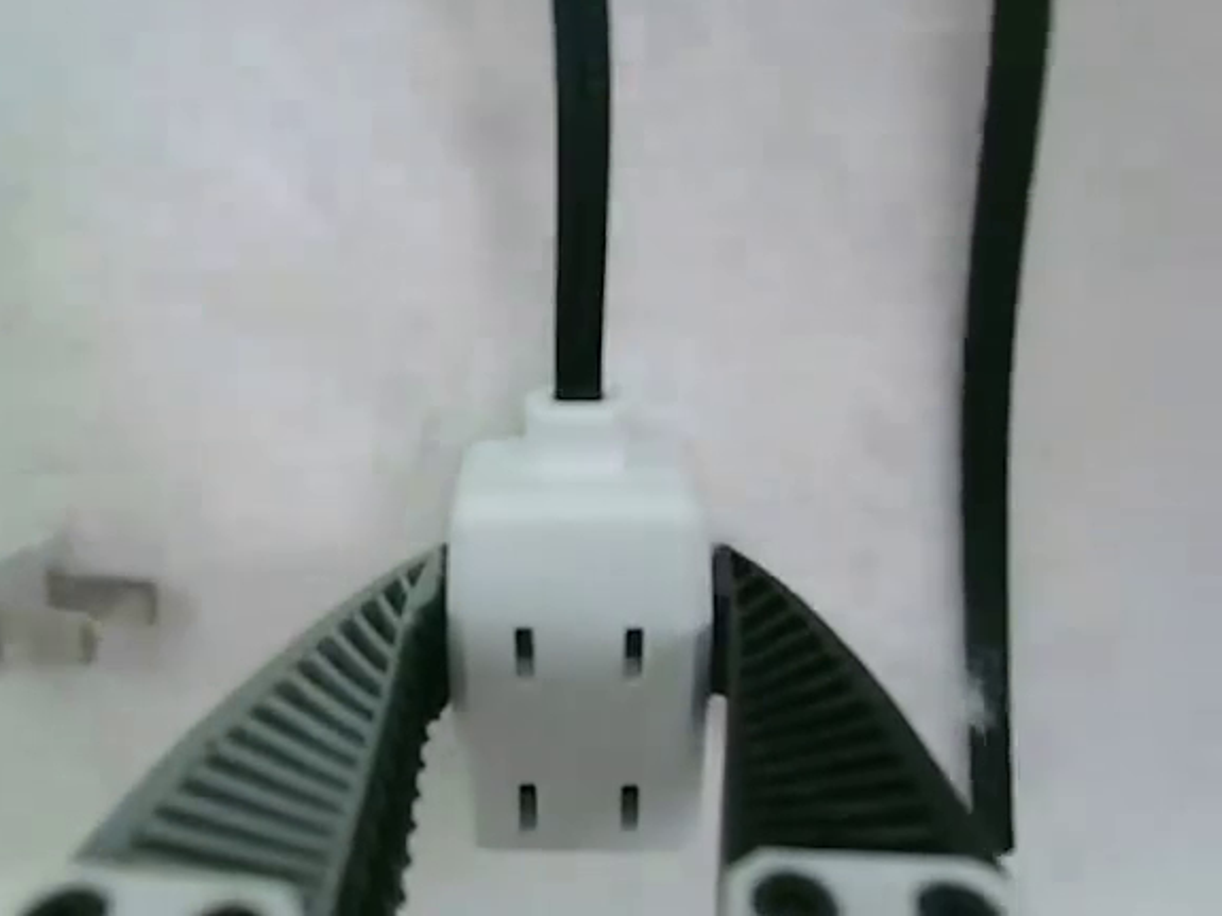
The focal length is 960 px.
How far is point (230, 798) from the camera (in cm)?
8.3
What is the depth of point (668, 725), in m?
0.10
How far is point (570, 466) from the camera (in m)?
0.10
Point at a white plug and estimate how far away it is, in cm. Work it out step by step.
Pixel: (576, 543)
Edge pixels: (579, 402), (579, 846)
Size in the image = 846 - 402 = 444 px
Real size ≈ 5.1 cm
Depth = focal length × real size / size in the image = 960 × 5.1 / 444 = 11.0 cm
